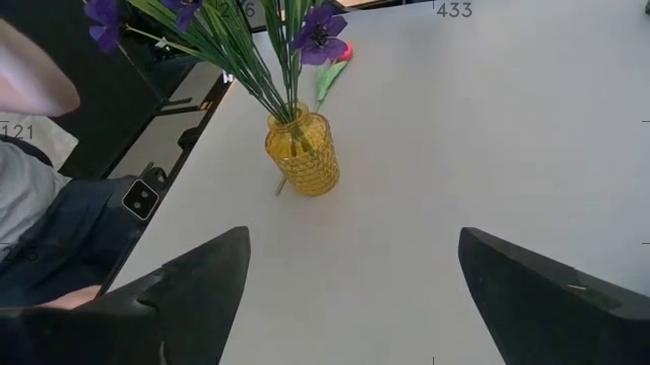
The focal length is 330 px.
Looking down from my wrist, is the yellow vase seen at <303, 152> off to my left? Yes.
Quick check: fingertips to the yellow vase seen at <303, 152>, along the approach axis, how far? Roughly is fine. 0.23 m.
